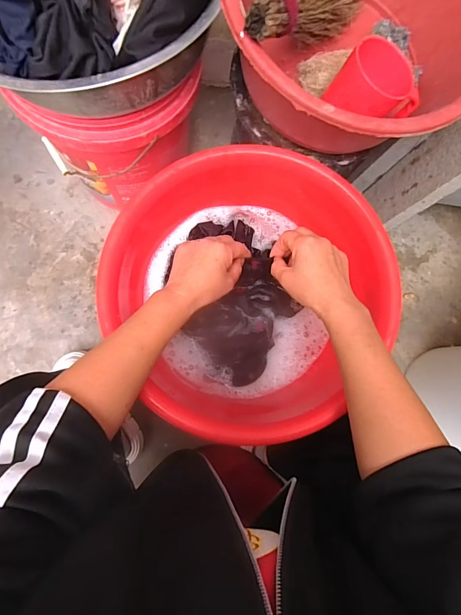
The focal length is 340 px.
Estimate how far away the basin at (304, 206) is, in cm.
46.0
